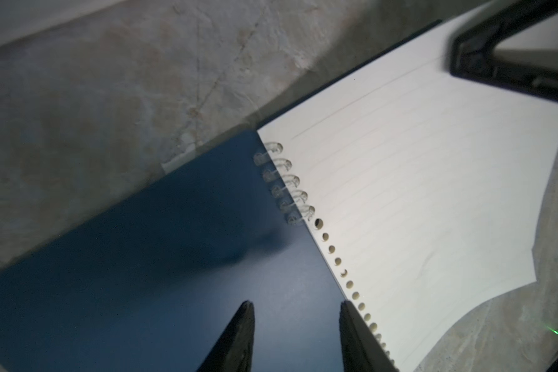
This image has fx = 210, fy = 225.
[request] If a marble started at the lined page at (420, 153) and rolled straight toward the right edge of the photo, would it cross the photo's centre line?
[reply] No
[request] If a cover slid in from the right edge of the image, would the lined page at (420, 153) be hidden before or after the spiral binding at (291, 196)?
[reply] Before
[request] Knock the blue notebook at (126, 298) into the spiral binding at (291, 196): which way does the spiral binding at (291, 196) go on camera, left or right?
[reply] Right
